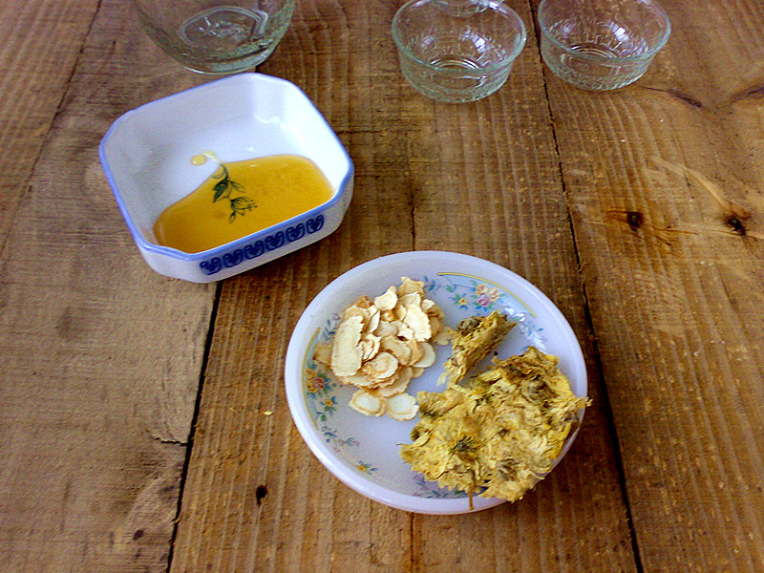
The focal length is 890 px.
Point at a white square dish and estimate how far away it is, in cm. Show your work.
Position in the image: (231, 137)
Edge pixels: (107, 179), (346, 152)
Size in pixels = √((346 - 107)² + (179 - 152)²) = 241 px
Real size ≈ 11.3 cm
Depth = focal length · real size / size in pixels = 890 · 11.3 / 241 = 41.7 cm
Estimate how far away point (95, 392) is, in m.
0.361
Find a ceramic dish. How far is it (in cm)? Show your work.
Position in the image: (385, 435)
Edge pixels: (313, 452), (525, 280)
Size in pixels = √((525 - 313)² + (452 - 280)²) = 273 px
Real size ≈ 10.8 cm
Depth = focal length · real size / size in pixels = 890 · 10.8 / 273 = 35.2 cm
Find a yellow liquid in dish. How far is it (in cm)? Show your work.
Position in the image: (242, 201)
Edge pixels: (154, 232), (322, 173)
Size in pixels = √((322 - 154)² + (232 - 173)²) = 178 px
Real size ≈ 8.1 cm
Depth = focal length · real size / size in pixels = 890 · 8.1 / 178 = 40.5 cm
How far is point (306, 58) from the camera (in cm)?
47.1
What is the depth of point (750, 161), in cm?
43.2
